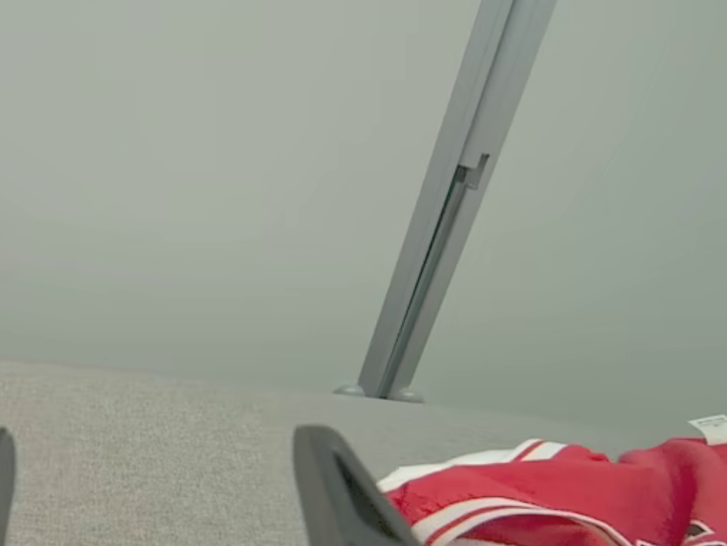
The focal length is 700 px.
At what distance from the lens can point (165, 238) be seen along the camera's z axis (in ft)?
2.171

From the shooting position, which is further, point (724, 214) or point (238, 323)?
point (724, 214)

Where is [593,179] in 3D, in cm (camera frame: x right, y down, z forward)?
(22.0, -8.8, 79.7)

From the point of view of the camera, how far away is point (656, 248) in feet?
2.778

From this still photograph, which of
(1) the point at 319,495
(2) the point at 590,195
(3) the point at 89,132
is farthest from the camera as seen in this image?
(2) the point at 590,195

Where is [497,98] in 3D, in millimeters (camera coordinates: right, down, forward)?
(119, -160, 736)

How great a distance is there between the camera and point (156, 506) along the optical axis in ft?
0.953

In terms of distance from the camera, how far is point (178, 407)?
1.289 ft

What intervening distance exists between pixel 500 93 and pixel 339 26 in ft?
0.566

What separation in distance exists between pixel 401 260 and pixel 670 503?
0.405 m

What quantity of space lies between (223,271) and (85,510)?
0.432 meters

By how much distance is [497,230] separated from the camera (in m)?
0.786

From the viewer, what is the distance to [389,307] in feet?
2.531

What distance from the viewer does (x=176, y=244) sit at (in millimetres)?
668

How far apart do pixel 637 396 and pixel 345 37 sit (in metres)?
0.544

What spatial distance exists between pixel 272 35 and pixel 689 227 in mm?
487

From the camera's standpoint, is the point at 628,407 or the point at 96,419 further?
the point at 628,407

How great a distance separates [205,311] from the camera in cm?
70.0

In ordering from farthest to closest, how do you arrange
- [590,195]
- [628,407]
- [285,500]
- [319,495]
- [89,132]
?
[628,407] → [590,195] → [89,132] → [285,500] → [319,495]

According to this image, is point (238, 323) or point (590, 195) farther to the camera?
point (590, 195)

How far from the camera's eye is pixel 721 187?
0.842 m

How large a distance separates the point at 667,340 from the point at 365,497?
871 mm

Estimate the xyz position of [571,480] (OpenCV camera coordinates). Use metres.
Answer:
(0.093, 0.096, 0.349)
